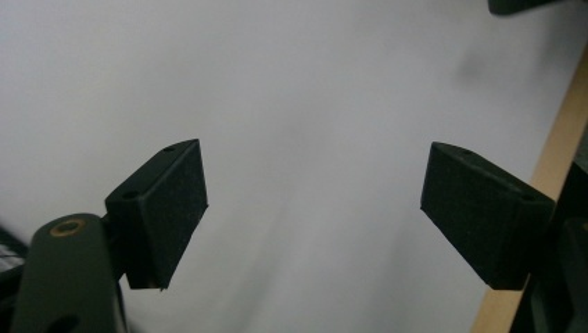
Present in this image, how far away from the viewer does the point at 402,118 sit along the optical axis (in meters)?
0.205

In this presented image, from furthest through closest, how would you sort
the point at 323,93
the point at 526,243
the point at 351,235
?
1. the point at 323,93
2. the point at 351,235
3. the point at 526,243

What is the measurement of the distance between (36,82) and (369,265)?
0.820 feet

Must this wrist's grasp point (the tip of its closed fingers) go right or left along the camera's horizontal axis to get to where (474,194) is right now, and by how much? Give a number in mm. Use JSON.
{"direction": "right", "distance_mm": 40}

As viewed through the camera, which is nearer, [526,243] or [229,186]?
[526,243]

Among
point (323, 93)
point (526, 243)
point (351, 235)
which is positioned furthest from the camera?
point (323, 93)

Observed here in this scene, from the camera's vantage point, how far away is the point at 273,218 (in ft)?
0.599

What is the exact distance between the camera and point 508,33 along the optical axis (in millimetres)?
230

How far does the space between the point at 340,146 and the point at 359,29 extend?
95 millimetres

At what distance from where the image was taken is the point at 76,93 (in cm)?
20.2

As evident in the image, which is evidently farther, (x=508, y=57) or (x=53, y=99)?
(x=508, y=57)

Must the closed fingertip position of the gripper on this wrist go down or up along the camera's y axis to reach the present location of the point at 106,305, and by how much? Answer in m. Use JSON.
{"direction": "down", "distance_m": 0.021}

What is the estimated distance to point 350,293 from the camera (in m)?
0.174

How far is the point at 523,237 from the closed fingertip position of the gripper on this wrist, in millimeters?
62

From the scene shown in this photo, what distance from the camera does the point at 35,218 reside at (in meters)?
0.179

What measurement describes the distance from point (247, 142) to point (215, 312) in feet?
0.338

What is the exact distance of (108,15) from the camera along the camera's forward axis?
0.220m

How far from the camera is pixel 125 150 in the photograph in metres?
0.192

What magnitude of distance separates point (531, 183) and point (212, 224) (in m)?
0.209

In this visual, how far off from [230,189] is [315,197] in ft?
0.172

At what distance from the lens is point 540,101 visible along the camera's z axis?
0.215 meters

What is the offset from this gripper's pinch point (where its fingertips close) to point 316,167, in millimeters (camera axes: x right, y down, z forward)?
(5, -2, 81)

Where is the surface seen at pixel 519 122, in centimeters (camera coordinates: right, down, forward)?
(15.8, -3.1, 21.0)

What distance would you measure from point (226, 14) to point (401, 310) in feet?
0.757

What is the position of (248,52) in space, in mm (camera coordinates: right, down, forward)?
(-32, -82, 214)

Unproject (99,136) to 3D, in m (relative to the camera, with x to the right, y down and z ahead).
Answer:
(-0.127, -0.020, 0.194)
